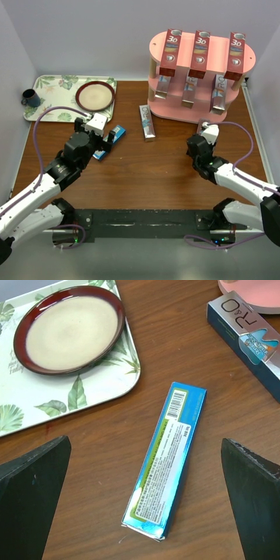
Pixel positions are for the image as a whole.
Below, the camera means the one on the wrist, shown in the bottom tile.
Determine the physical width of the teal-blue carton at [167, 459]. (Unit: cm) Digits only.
4.8
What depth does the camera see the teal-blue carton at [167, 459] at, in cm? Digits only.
31.1
